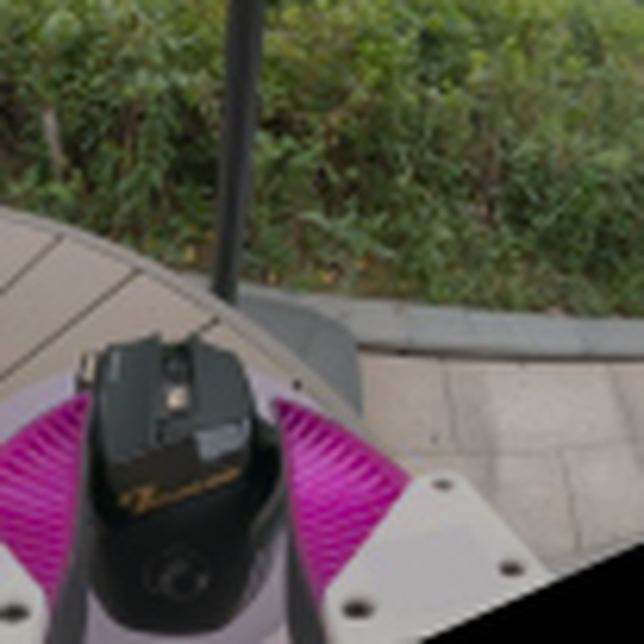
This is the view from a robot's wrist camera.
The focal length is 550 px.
Can you tell me whether the spot at <565, 390> or the spot at <159, 121> is closer to the camera? Answer: It's the spot at <159, 121>.
How far does the spot at <390, 184> lie from the point of view of this shot, in feet? No need to be exact. Answer: Its depth is about 5 feet.
How far from the camera would you say the spot at <353, 328> is, in feet? No need to be exact. Answer: The camera is 5 feet from the spot at <353, 328>.
whats closer to the camera the spot at <96, 221> or the spot at <565, 334> Answer: The spot at <96, 221> is the nearer one.
